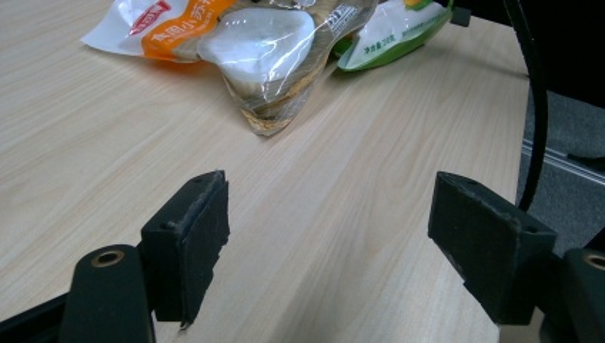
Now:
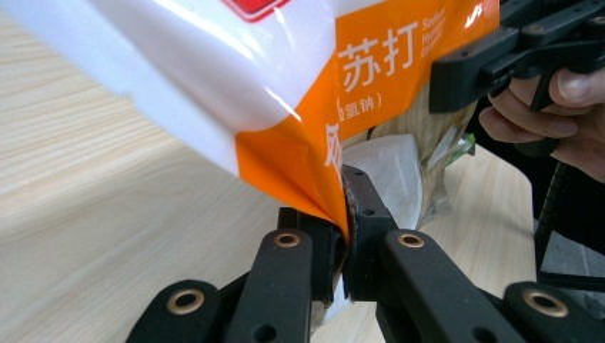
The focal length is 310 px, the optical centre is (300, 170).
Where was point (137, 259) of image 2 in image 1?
[162, 144]
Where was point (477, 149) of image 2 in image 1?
[472, 20]
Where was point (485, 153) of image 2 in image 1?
[483, 22]
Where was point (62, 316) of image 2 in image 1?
[119, 181]
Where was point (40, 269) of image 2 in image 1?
[98, 158]
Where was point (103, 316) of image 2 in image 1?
[146, 179]
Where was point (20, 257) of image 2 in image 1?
[84, 153]
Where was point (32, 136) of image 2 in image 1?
[69, 81]
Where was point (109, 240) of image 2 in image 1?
[140, 136]
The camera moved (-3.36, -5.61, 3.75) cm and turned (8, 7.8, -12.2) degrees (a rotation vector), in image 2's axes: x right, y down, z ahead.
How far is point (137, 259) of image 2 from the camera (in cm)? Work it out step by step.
In image 1: (162, 144)
Lens distortion: small
With the camera's turn undone = (162, 144) rotated by (-8, -7.8, 12.2) degrees = (114, 152)
Shift in y = 152 - 259 = -107 px
Pixels from centre = 152 - 170 = -18 px
Depth = (focal length × move down - pixels from centre × move ahead) / shift = (310 × (-5.61) - (-18) × 3.75) / (-107) = (-1739.1 - (-67.5)) / (-107) = -1671.6 / (-107) = 15.6 cm
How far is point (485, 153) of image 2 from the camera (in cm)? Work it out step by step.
In image 1: (483, 22)
Lens distortion: small
With the camera's turn undone = (483, 22) rotated by (-8, -7.8, 12.2) degrees = (443, 112)
Shift in x = 443 - 485 = -42 px
Pixels from centre = 443 - 300 = 143 px
Depth = (focal length × move right - pixels from centre × move ahead) / shift = (310 × (-3.36) - 143 × 3.75) / (-42) = (-1041.6 - 536.25) / (-42) = -1577.85 / (-42) = 37.6 cm
